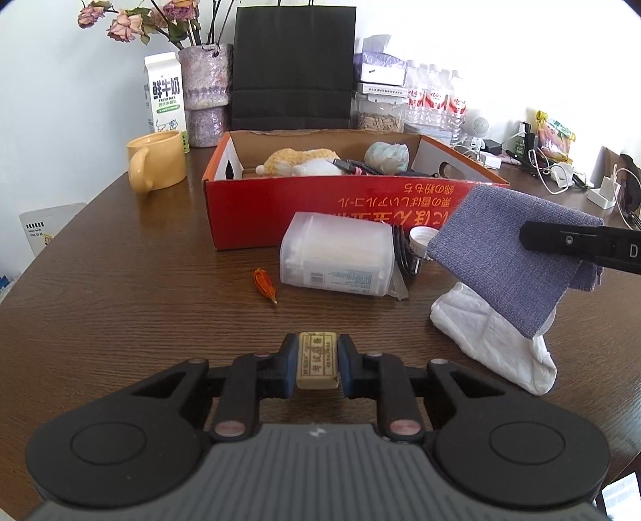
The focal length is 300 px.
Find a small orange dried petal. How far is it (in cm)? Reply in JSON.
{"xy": [265, 283], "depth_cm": 22.4}
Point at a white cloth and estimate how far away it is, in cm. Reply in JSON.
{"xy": [493, 341], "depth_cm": 18.3}
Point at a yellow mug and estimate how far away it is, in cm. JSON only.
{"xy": [156, 164], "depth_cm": 37.7}
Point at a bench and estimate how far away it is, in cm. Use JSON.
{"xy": [132, 305], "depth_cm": 21.1}
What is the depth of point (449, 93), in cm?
61.1
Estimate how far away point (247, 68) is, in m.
0.509
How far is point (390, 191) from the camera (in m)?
0.265
